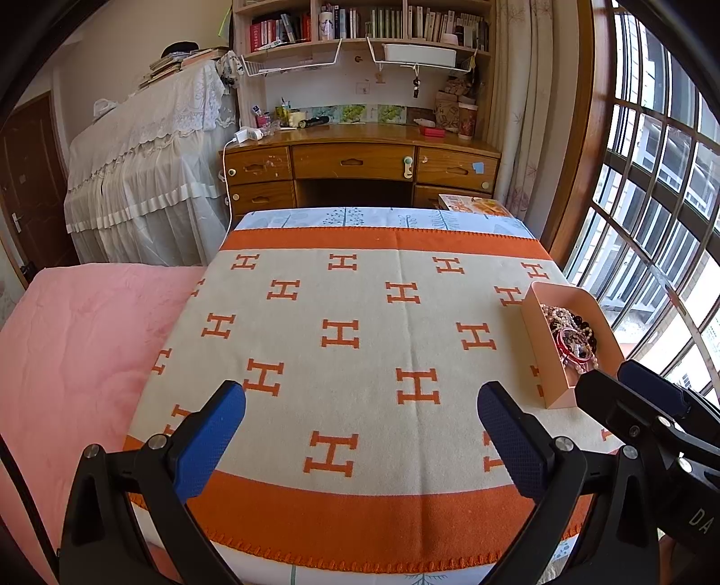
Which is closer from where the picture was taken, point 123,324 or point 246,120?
point 123,324

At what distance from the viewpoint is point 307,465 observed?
0.228 metres

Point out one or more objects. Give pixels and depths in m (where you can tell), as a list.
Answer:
- wooden desk [360,162]: 0.987 m
- pink quilt [81,342]
- box [538,335]: 0.302 m

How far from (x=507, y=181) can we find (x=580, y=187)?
0.335 metres

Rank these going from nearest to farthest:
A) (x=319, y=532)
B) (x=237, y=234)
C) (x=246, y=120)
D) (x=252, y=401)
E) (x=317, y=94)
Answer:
(x=319, y=532)
(x=252, y=401)
(x=237, y=234)
(x=246, y=120)
(x=317, y=94)

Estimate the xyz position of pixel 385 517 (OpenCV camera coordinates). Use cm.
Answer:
(2.4, 18.6, 19.1)

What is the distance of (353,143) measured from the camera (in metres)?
0.935

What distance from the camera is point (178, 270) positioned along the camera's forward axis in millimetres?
667

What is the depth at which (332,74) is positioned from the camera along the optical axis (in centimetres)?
110.2

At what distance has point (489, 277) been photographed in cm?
41.8

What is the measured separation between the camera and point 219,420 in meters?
0.085

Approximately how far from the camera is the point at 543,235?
0.859 m

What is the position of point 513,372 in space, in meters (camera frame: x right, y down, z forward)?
(0.187, 0.081, 0.291)

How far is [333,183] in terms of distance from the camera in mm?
1133

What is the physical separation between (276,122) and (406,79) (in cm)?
73.3

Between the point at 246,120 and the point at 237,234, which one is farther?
the point at 246,120

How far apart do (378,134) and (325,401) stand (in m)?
1.088

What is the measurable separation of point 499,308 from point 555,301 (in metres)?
0.104
